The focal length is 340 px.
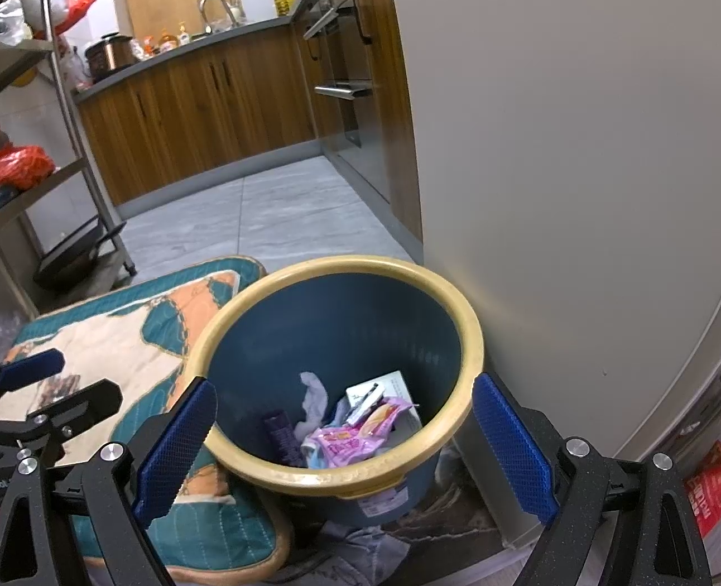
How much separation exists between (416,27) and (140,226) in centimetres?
165.3

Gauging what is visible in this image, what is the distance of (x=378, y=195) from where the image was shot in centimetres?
93.2

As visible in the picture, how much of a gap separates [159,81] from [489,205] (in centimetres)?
178.2

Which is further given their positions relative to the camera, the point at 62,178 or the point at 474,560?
the point at 62,178

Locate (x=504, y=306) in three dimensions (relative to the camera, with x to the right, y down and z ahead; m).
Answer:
(0.112, 0.011, 0.252)

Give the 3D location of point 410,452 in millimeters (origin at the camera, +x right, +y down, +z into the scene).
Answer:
(31, 98, 194)

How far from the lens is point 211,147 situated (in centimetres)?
154.1

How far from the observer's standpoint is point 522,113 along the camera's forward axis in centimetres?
16.2

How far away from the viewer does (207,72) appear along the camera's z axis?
1311mm

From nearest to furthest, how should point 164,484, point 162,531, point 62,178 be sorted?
point 164,484 < point 162,531 < point 62,178

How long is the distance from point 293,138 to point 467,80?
1657 millimetres

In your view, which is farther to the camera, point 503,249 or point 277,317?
point 277,317

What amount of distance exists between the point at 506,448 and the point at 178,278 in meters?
0.503

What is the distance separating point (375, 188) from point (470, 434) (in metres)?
0.718

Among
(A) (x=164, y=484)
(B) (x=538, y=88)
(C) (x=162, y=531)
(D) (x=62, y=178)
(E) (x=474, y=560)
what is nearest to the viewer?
(A) (x=164, y=484)

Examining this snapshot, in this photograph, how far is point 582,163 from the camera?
136mm

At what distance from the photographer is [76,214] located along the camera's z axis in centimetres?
113.1

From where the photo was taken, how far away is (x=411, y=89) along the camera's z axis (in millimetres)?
275

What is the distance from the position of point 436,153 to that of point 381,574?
45.6 cm

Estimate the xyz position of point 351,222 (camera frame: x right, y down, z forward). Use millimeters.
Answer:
(-28, -216, 1045)

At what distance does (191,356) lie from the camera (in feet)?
0.939

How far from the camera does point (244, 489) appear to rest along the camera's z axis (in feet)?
0.798

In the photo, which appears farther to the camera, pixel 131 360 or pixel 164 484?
pixel 131 360
